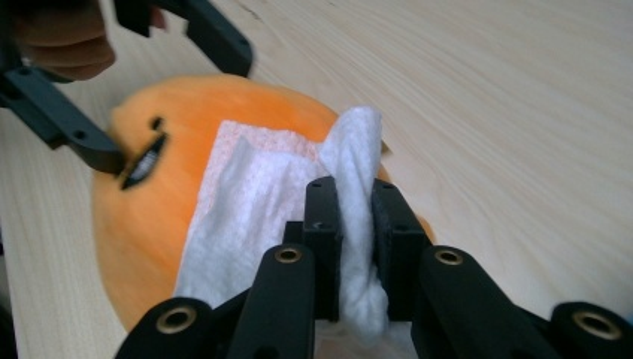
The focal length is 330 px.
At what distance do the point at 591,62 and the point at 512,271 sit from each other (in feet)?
0.756

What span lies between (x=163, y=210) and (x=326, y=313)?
0.068m

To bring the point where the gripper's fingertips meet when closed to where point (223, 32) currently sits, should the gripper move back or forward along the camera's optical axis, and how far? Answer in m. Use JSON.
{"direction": "forward", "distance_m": 0.031}

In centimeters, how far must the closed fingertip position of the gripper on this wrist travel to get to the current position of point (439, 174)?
13.2

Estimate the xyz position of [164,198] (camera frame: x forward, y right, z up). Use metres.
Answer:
(0.112, -0.052, -0.006)

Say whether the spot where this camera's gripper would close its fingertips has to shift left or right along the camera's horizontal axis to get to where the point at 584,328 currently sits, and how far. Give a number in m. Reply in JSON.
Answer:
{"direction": "right", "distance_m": 0.034}

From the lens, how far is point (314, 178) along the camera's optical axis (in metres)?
0.099

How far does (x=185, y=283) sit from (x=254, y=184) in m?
0.031

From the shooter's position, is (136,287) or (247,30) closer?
(136,287)

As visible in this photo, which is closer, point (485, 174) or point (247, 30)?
point (485, 174)

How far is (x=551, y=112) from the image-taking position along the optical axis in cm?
25.0

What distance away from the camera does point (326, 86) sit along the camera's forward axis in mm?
280

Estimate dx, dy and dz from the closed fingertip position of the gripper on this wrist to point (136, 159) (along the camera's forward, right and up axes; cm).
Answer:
(0.8, -7.6, 1.4)

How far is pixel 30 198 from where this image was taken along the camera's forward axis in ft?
0.731

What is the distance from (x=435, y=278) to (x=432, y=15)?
0.354 m

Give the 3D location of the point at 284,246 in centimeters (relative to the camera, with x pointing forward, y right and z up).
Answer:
(7.1, -0.7, -1.5)

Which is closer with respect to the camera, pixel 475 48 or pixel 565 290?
pixel 565 290

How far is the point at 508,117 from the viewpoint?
24.9 cm

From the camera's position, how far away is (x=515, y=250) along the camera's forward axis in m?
0.187

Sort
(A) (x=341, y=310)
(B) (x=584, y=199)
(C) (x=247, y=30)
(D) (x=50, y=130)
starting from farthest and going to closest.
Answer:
1. (C) (x=247, y=30)
2. (B) (x=584, y=199)
3. (D) (x=50, y=130)
4. (A) (x=341, y=310)

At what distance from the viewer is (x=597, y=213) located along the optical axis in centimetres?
19.9

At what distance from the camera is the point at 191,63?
0.309 meters

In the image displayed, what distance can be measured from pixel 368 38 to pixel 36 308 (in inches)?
12.90

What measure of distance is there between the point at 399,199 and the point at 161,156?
0.278ft

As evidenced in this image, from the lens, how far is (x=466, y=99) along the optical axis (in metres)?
0.263

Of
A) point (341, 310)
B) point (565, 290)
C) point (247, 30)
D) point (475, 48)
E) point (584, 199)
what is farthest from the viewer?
point (247, 30)

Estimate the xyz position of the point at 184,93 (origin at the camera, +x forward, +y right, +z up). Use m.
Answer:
(0.129, -0.052, 0.034)
